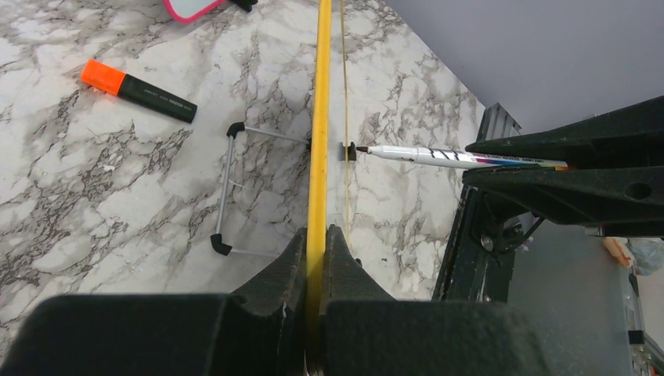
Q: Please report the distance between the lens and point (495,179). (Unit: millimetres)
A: 191 millimetres
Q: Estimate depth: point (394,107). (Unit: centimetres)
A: 59.0 centimetres
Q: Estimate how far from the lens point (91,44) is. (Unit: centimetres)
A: 34.6 centimetres
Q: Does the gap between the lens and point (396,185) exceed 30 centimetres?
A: Yes
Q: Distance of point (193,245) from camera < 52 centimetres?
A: Yes
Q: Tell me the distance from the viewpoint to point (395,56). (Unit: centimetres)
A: 65.5 centimetres
